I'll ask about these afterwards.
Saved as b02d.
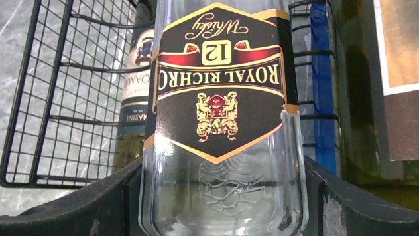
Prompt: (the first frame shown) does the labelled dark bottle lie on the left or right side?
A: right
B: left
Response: B: left

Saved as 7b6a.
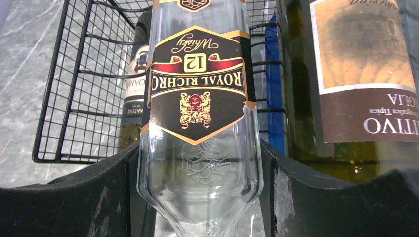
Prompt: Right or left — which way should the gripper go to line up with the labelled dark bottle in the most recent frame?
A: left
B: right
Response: A: left

